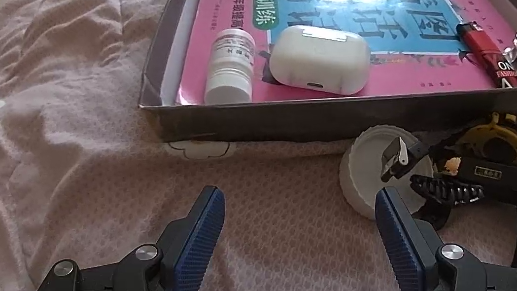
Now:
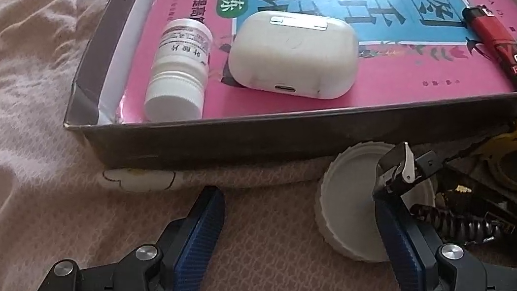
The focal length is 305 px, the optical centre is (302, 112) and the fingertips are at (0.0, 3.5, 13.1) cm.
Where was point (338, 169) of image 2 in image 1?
[357, 144]
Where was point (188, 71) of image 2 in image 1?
[241, 68]
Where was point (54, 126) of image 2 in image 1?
[112, 112]
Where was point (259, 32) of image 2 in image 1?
[293, 42]
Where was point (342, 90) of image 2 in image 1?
[358, 88]
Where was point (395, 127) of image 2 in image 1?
[399, 113]
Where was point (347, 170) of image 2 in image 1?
[363, 145]
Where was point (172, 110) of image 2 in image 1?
[230, 96]
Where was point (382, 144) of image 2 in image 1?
[392, 127]
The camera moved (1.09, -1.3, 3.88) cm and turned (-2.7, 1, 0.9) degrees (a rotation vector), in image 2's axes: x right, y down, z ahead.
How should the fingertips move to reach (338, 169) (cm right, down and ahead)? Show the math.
Same point in image 1: (357, 144)
Lens distortion: small
With the camera's turn undone = (357, 144) rotated by (2.7, -1, -0.9) degrees = (352, 129)
Shift in y = 129 - 169 = -40 px
Pixels from centre = 129 - 112 = 17 px
Depth = (focal length * move down - pixels from centre * move ahead) / shift = (305 * (-1.3) - 17 * 3.88) / (-40) = (-396.5 - 65.96) / (-40) = -462.46 / (-40) = 11.6 cm
Right of the camera = (x - centre x) * depth / focal length = (338 - 302) * 11.6 / 305 = 1.4 cm
Down from the camera = (y - centre y) * depth / focal length = (169 - 112) * 11.6 / 305 = 2.2 cm
Offset = (right, down, depth) - fingertips = (1.4, 2.2, 11.6) - (0.0, 3.5, 13.1) = (1.4, -1.3, -1.5) cm
Is that point where the fingertips would close? maybe
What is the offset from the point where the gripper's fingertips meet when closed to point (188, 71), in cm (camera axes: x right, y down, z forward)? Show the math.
Same point in image 1: (241, 68)
Lens distortion: too large to triangulate
Depth by eye ≈ 11.9 cm
Right of the camera ≈ -4.7 cm
Down from the camera ≈ -1.7 cm
Offset = (right, down, depth) - fingertips = (-4.7, -1.7, 11.9) - (0.0, 3.5, 13.1) = (-4.7, -5.2, -1.2) cm
Is that point where the fingertips would close? no
